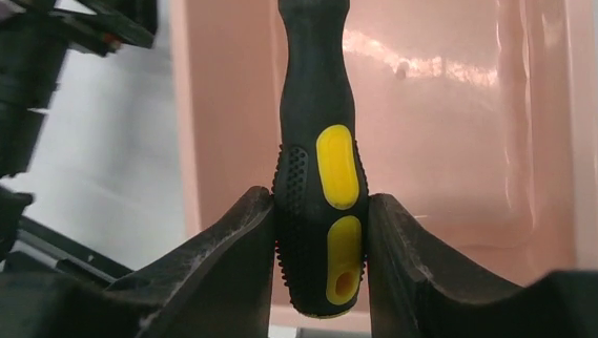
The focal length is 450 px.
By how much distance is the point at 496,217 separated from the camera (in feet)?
1.066

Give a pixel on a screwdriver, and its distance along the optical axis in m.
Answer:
(320, 126), 0.124 m

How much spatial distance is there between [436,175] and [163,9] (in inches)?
11.12

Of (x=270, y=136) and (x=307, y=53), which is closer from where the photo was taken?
(x=307, y=53)

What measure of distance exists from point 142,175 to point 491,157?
31.6 centimetres

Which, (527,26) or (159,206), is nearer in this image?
(527,26)

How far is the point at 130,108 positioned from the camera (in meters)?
0.443

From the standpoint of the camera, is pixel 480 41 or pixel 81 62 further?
pixel 81 62

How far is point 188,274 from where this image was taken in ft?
0.267

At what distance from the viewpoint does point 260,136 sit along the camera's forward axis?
0.330 metres

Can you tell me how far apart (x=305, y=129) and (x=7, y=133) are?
10.87 inches

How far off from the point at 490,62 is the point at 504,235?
0.127 metres

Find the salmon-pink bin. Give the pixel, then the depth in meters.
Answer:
[456,53], 0.322 meters

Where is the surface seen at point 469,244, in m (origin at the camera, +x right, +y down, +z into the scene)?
(0.127, 0.056, 0.332)

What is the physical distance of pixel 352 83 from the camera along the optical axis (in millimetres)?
354

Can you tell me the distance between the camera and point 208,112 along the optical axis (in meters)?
0.276

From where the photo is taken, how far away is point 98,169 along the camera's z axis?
0.467 meters

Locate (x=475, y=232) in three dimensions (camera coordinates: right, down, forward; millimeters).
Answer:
(132, 47, 331)

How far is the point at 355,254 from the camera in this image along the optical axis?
0.423 ft
